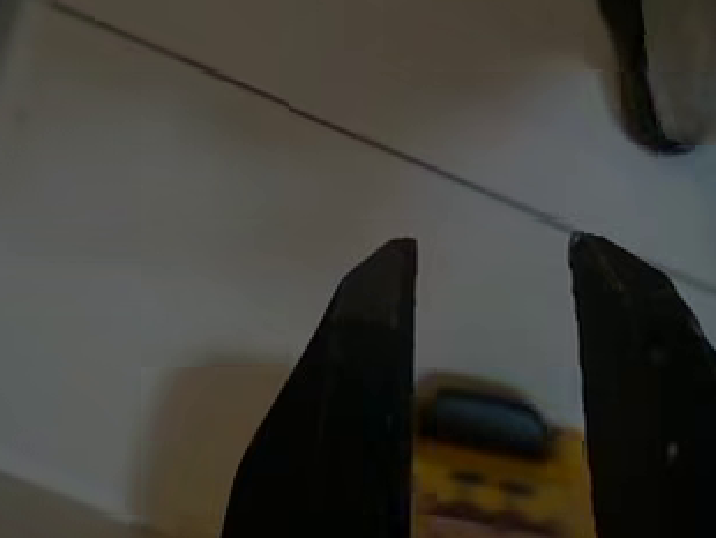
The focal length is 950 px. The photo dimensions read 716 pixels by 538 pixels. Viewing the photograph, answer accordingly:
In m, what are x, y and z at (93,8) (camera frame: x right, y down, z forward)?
(-0.155, -0.154, 0.557)

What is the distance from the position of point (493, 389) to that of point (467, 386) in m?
0.016

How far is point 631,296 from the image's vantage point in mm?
88

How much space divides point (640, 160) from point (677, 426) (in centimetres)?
51.6

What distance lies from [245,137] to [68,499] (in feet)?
0.810

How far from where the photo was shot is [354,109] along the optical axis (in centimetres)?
57.1

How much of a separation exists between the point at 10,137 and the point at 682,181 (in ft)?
1.348

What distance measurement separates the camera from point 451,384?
0.609 m

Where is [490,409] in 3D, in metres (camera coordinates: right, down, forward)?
(0.086, 0.089, 0.608)

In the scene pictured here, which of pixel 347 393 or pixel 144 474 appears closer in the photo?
pixel 347 393

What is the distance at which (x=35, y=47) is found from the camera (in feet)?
1.862

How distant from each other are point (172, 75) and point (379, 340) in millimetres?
512

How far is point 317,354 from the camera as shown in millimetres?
88

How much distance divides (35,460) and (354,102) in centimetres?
29.4

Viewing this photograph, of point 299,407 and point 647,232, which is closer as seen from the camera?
point 299,407

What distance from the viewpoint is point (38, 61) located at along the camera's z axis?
0.570m

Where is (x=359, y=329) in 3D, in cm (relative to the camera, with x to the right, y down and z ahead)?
(0.0, 0.5, 8.9)

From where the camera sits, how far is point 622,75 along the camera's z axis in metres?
0.548

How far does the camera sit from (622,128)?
0.559 metres

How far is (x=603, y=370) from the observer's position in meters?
0.093
